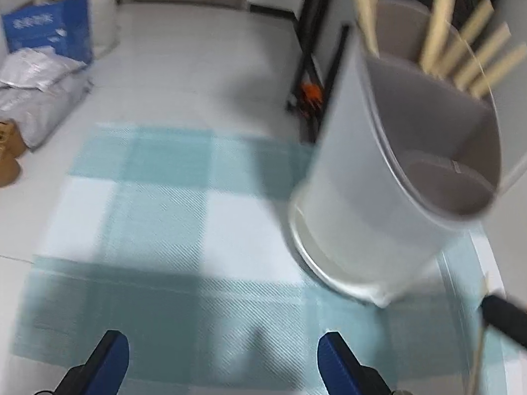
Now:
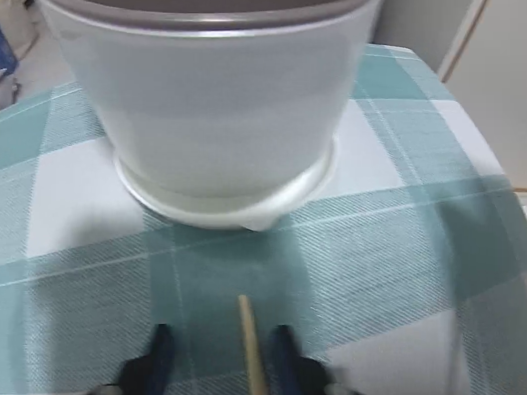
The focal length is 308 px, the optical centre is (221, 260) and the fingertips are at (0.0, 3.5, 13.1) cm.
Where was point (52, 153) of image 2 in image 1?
[222, 194]
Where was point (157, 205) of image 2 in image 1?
[317, 269]
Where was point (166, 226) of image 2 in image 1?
[314, 284]
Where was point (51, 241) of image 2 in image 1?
[226, 269]
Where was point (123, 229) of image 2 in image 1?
[286, 278]
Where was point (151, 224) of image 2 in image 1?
[305, 280]
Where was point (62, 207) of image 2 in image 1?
[236, 244]
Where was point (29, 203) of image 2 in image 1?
[201, 230]
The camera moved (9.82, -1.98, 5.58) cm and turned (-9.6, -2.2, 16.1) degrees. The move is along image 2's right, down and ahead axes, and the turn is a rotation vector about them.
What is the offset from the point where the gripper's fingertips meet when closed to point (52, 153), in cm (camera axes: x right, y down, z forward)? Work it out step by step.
Match in image 1: (222, 194)
Lens distortion: too large to triangulate
Depth ≈ 16.8 cm
Right of the camera ≈ -10.9 cm
Down from the camera ≈ -6.9 cm
Offset = (right, down, depth) − fingertips = (-10.9, -6.9, 16.8) − (0.0, 3.5, 13.1) = (-10.9, -10.4, 3.7) cm
Would closing now pinch that exact spot? no
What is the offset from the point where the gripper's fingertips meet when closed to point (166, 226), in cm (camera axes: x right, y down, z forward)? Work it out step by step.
Match in image 1: (314, 284)
Lens distortion: small
Corrected for the turn = (314, 284) rotated by (9.6, 2.2, -16.1) degrees = (324, 204)
Parallax in x = 324 − 166 = 158 px
Pixels from centre = 324 − 221 = 103 px
Depth = (focal length × move right − pixels from centre × move ahead) / parallax = (308 × 9.82 − 103 × 5.58) / 158 = (3024.56 − 574.74) / 158 = 2449.82 / 158 = 15.5 cm
Right of the camera = (x − centre x) × depth / focal length = (166 − 221) × 15.5 / 308 = -2.8 cm
Down from the camera = (y − centre y) × depth / focal length = (226 − 260) × 15.5 / 308 = -1.7 cm
Offset = (right, down, depth) − fingertips = (-2.8, -1.7, 15.5) − (0.0, 3.5, 13.1) = (-2.8, -5.2, 2.4) cm
Would closing now pinch that exact spot? no
